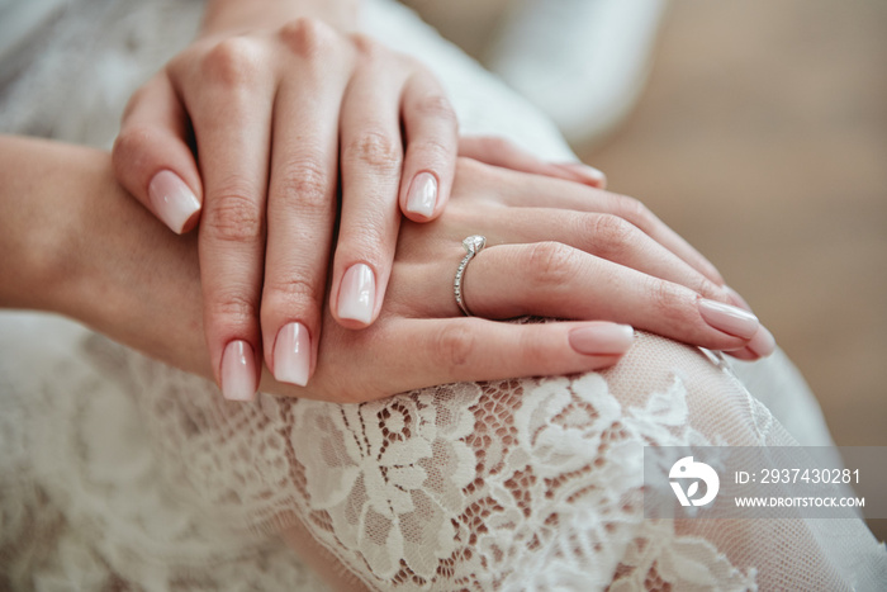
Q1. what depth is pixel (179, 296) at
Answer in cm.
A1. 20.9 cm

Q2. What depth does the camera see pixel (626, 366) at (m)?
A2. 0.177 m

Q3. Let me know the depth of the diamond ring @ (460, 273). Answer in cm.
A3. 19.7 cm

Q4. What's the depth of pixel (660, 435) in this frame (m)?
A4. 0.169 m

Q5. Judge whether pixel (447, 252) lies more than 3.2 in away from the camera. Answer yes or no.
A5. yes

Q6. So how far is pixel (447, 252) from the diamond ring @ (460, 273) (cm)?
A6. 0.9 cm

